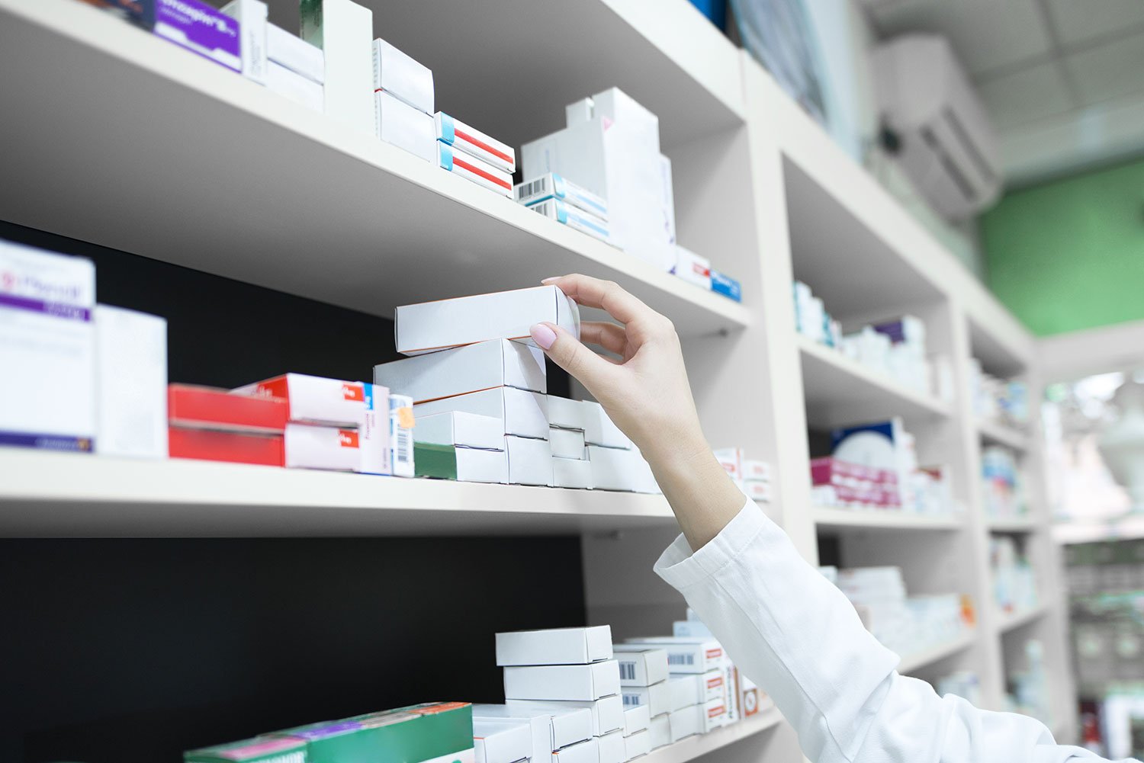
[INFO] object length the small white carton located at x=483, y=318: 15.1 centimetres
